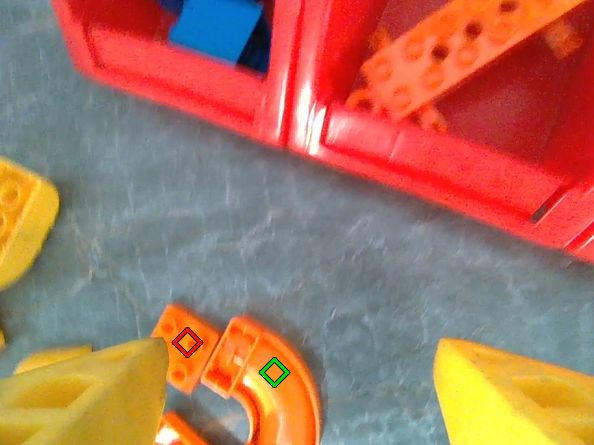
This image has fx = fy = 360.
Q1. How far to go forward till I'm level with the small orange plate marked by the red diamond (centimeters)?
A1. Approx. 6.3 cm

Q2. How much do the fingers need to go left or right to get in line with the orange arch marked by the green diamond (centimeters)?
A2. Left 1.3 cm

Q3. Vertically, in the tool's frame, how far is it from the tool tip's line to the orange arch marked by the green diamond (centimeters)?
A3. Down 6.4 cm

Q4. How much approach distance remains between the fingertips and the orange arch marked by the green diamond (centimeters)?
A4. Approx. 5.1 cm

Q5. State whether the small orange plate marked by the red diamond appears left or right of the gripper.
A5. Left

